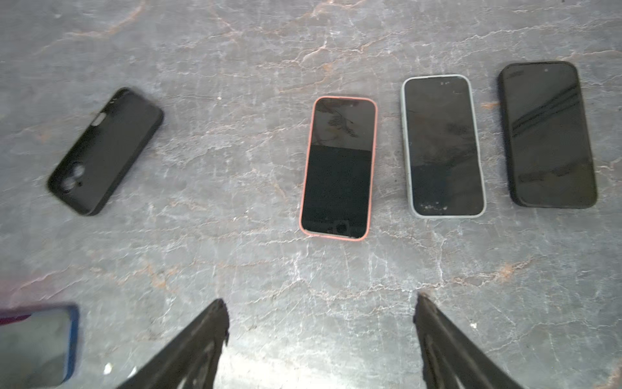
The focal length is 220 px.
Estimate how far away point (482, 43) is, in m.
0.265
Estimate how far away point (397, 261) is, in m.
0.227
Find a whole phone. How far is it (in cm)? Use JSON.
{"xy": [551, 180], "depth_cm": 22.0}
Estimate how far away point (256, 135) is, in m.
0.267
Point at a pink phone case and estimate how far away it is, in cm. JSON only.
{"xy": [312, 234], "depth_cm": 23.4}
